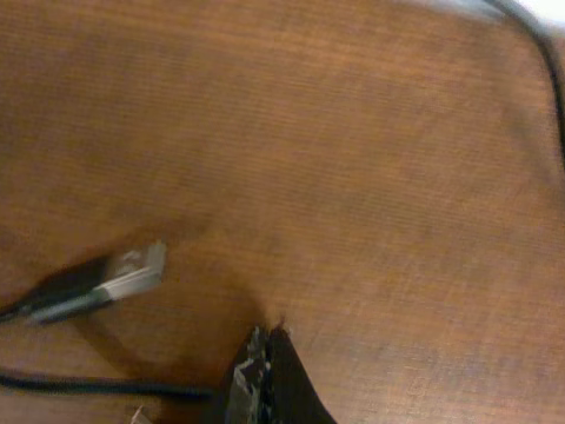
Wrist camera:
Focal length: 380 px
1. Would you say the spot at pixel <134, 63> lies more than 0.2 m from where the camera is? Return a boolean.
False
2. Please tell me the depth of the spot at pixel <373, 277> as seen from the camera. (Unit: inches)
4.4
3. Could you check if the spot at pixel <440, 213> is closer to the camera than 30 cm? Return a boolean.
True
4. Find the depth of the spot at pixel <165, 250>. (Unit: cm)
10.2
